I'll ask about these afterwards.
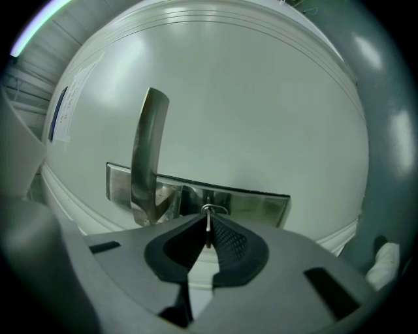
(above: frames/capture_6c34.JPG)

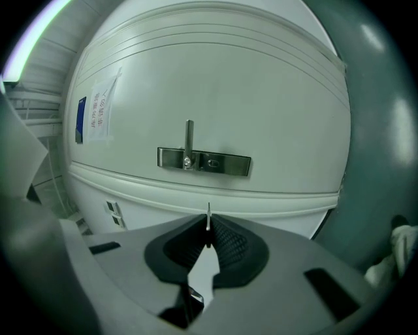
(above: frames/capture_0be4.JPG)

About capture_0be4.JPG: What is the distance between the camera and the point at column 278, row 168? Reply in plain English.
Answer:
The distance from the camera to the point at column 278, row 168 is 33.9cm.
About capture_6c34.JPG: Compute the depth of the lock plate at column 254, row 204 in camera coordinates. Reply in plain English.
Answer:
From where the picture was taken, the lock plate at column 254, row 204 is about 13.4cm away.
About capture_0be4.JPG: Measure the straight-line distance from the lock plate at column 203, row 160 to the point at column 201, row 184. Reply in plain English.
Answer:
The distance of the lock plate at column 203, row 160 from the point at column 201, row 184 is about 9.4cm.
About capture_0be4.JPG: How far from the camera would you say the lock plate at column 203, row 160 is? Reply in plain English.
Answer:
The distance between the lens and the lock plate at column 203, row 160 is 32.6cm.
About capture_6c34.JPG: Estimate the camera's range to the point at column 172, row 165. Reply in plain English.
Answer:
Measured from the camera, the point at column 172, row 165 is 13.3cm away.
